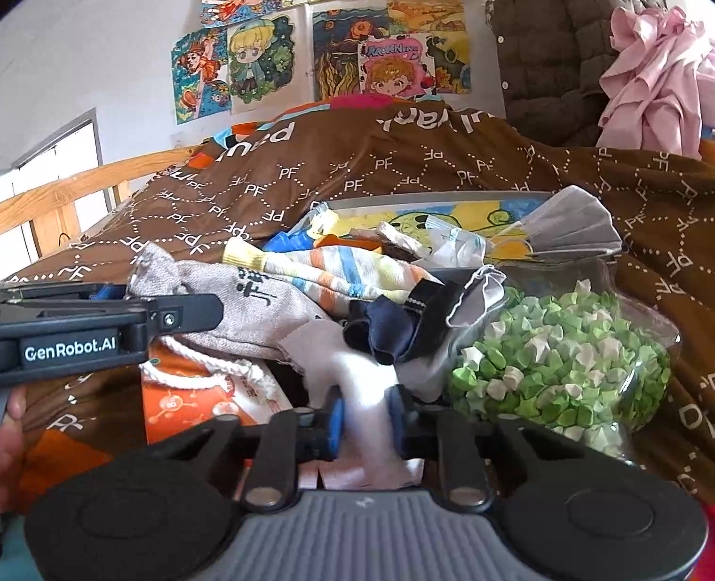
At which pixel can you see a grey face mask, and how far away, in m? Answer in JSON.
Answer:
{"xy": [569, 229], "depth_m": 0.277}

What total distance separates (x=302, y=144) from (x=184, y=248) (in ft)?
1.187

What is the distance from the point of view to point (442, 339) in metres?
0.176

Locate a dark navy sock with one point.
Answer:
(390, 328)

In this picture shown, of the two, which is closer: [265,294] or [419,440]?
[419,440]

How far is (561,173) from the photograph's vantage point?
0.440m

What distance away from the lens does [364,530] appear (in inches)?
1.81

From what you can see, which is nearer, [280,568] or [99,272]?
[280,568]

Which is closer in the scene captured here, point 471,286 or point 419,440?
point 419,440

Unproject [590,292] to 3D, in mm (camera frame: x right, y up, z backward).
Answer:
(156, 1, -198)

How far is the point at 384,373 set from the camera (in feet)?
0.439

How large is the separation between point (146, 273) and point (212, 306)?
4.4 cm

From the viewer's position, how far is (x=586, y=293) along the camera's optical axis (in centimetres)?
19.8

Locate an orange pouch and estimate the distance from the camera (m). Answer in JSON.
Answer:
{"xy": [193, 398], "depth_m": 0.158}

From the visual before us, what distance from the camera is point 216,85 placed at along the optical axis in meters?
1.060

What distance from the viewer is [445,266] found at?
28.4 cm

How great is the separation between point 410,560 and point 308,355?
0.114 m

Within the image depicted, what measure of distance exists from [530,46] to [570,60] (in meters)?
0.121

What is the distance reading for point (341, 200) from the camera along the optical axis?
53.6cm

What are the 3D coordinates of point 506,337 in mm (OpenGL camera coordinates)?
(83, -26, -182)
